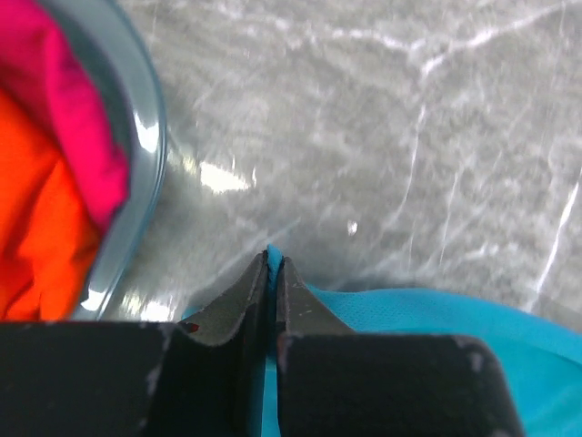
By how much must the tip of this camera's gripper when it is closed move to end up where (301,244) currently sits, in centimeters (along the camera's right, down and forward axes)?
(1.3, -0.3, 7.3)

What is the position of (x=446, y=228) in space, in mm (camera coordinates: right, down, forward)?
(106, 5, 238)

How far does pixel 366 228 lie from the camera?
9.02 inches

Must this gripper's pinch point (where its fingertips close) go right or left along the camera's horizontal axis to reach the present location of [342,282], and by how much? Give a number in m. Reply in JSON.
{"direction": "right", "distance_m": 0.040}

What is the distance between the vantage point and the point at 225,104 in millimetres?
212

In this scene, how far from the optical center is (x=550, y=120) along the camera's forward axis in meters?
0.248

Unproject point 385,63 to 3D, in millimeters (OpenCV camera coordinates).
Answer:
(61, -101, 227)

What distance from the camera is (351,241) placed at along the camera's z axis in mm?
228

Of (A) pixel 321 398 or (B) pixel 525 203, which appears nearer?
(A) pixel 321 398

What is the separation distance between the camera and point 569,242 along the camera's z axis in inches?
10.02

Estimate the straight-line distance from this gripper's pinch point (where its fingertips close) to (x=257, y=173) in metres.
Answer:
0.083

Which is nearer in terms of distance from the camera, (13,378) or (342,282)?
(13,378)

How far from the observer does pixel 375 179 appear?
9.00 inches

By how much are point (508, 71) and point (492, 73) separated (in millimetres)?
13

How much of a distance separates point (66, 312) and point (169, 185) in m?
0.098

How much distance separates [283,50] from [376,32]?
62mm

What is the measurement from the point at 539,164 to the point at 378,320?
0.573 feet

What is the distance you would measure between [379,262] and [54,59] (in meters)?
0.198

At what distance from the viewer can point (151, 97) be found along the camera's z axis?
0.437ft

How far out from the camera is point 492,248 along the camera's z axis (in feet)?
0.802

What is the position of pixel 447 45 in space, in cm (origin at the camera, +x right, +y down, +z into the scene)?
(10.5, -11.6, 23.3)

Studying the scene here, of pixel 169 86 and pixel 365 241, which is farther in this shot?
pixel 365 241

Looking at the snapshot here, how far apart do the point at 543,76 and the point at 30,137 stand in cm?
30.5

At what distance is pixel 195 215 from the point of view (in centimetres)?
21.2

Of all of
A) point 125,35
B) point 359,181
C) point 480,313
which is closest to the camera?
point 125,35

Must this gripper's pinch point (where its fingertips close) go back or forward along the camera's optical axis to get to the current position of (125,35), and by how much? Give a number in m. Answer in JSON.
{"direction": "back", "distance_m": 0.019}

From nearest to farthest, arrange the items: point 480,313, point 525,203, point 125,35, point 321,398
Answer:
point 321,398 → point 125,35 → point 480,313 → point 525,203
